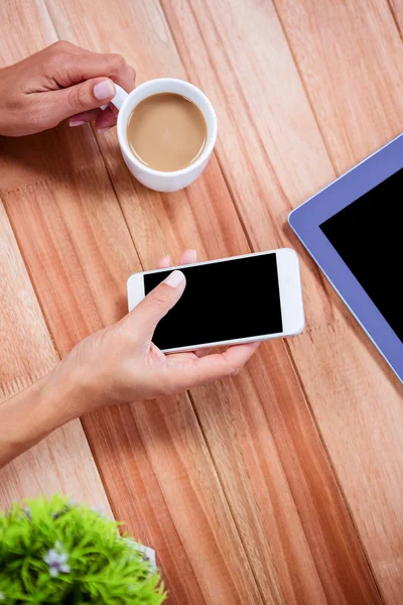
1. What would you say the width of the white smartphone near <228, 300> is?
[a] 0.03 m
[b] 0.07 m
b
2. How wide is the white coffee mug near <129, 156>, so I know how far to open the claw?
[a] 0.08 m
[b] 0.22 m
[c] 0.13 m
a
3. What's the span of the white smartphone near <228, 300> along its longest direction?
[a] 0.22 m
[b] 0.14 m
b
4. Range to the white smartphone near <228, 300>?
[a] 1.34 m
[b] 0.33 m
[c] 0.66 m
c
